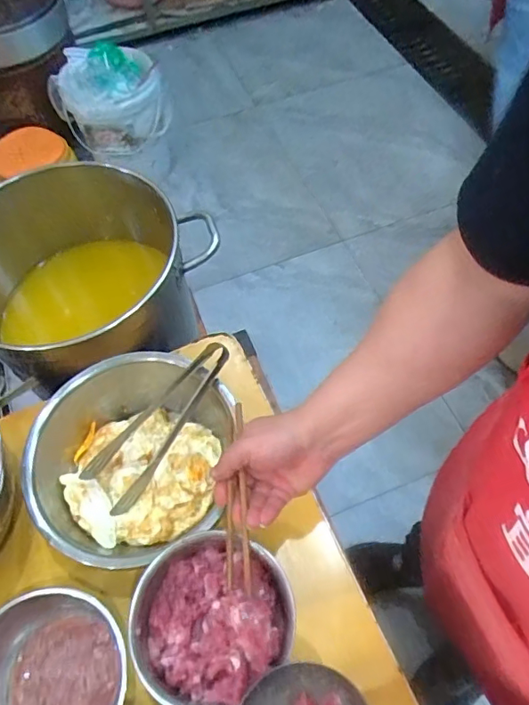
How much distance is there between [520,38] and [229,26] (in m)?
1.459

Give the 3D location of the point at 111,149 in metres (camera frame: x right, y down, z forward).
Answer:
(-0.495, -0.660, 1.666)

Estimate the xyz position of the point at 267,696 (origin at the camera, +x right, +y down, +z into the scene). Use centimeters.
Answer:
(0.3, 31.3, 46.8)

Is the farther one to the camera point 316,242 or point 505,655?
point 316,242

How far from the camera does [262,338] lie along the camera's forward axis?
157.2 cm

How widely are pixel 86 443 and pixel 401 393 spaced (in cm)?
41.8

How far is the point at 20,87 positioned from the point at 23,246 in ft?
3.173

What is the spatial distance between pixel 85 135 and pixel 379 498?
1.405 m

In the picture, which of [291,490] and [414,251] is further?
[414,251]

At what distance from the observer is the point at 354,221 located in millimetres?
1786

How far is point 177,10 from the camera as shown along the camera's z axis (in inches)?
93.63

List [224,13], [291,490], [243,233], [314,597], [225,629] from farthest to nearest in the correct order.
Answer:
1. [224,13]
2. [243,233]
3. [314,597]
4. [291,490]
5. [225,629]

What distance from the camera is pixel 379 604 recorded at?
1169mm

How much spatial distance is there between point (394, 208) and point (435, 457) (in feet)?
2.978

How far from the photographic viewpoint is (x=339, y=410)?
485 mm

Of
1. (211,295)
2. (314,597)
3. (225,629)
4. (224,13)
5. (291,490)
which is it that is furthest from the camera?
(224,13)

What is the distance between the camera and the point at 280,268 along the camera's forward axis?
167.8 cm

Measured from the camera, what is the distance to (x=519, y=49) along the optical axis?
1.490 metres

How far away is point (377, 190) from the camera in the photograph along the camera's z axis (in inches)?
72.51

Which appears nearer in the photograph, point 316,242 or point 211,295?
point 211,295

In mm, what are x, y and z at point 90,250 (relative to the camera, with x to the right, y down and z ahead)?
(-317, -186, 936)

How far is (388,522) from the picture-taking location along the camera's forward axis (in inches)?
50.99

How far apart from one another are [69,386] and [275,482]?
0.941 feet
